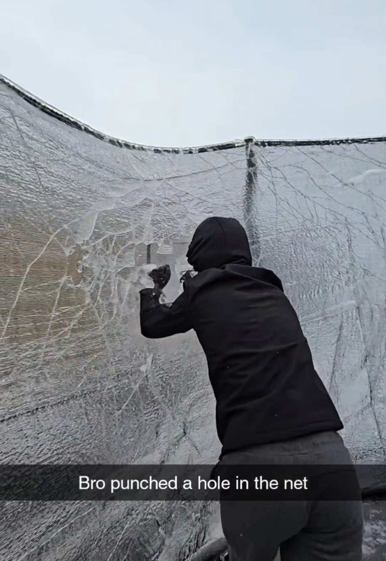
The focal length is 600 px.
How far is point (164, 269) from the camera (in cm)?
282.5
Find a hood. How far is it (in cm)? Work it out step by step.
Pixel: (219, 244)
Edge pixels: (186, 253), (247, 237)
Apparent span = √((247 - 186)² + (253 - 237)²) = 63 px
Real span ≈ 25.7 cm
Distance from the camera = focal length × real span / apparent span = 600 × 25.7 / 63 = 244.8 cm
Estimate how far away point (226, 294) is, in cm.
227.6
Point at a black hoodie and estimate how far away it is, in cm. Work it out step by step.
Pixel: (244, 341)
Edge pixels: (192, 238), (293, 437)
Apparent span = √((293 - 192)² + (437 - 238)²) = 223 px
Real span ≈ 82.7 cm
Distance from the camera = focal length × real span / apparent span = 600 × 82.7 / 223 = 222.5 cm
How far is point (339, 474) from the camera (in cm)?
206.1
